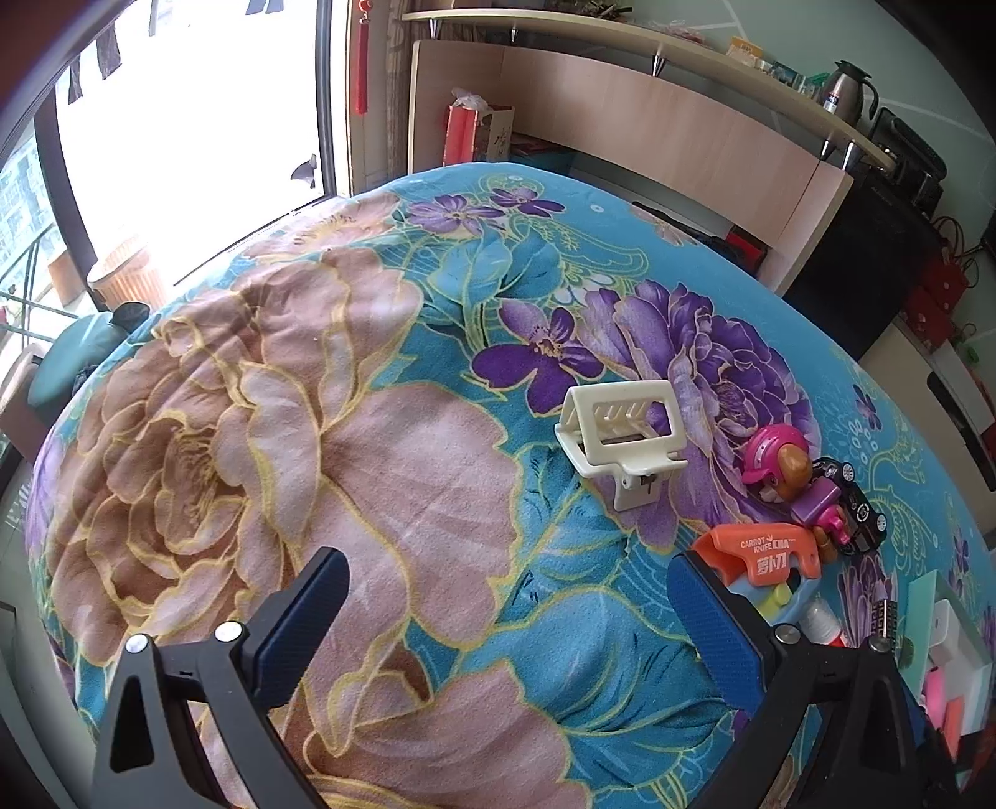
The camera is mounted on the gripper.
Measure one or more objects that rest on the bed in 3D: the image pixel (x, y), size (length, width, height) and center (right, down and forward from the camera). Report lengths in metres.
- white plastic stand: [602, 429]; [0.051, 0.046, 0.029]; [0.056, 0.016, 0.153] m

